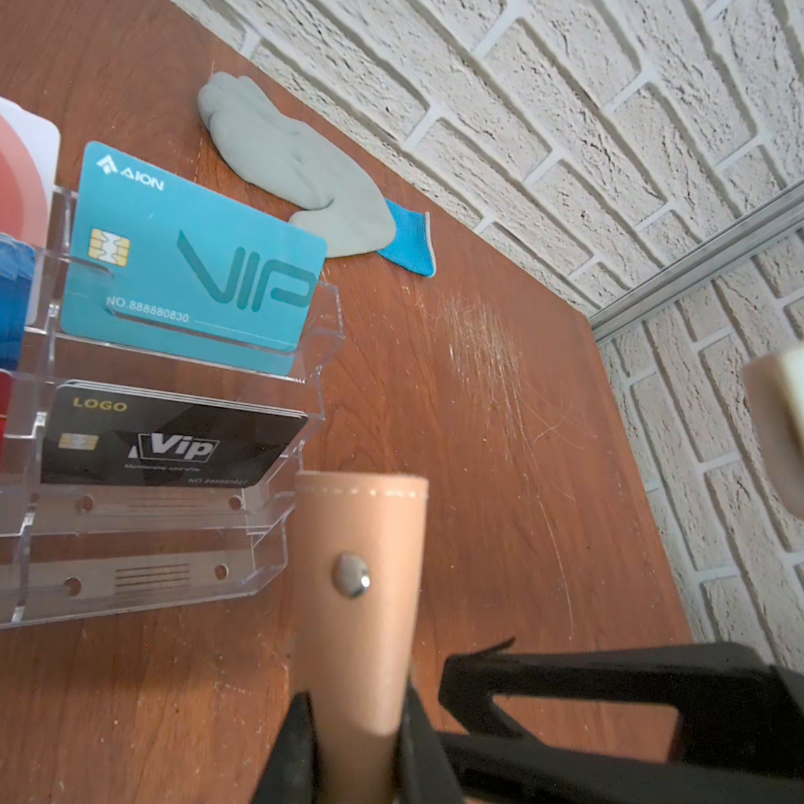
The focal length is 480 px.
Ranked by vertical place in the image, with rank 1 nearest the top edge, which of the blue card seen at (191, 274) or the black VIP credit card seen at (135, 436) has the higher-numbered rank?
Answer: The black VIP credit card.
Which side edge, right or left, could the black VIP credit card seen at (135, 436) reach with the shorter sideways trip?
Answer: Left.
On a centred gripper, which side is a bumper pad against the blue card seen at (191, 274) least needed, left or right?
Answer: Right.
